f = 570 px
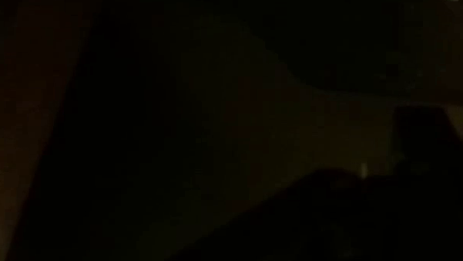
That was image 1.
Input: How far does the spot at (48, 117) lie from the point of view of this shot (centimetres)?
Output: 40
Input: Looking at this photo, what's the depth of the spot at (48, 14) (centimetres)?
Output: 39
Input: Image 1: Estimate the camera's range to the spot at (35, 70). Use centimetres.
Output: 39
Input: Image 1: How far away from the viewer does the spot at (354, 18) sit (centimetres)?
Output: 22
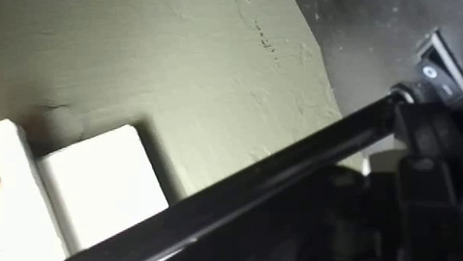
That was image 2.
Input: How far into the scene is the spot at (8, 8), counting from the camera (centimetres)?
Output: 41
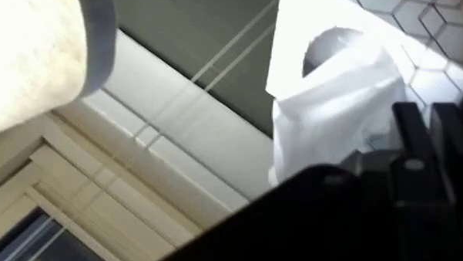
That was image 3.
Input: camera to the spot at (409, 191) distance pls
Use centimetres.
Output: 11
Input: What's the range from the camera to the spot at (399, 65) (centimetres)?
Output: 28
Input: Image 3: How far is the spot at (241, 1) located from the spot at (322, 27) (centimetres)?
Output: 28
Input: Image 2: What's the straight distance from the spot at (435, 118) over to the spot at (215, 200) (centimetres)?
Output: 7
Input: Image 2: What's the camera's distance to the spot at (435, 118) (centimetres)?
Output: 15
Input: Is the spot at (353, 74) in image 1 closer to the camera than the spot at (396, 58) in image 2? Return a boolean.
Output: false
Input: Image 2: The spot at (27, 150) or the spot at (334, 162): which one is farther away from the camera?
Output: spot at (27, 150)
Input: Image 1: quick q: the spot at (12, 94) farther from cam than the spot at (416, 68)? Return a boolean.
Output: true
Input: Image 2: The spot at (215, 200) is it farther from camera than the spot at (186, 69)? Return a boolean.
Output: false
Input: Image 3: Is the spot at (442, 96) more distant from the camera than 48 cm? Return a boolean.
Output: false
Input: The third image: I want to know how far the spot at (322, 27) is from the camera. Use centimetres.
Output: 30
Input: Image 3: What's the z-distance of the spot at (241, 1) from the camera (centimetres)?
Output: 57
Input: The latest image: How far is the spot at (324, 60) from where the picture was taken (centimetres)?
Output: 32
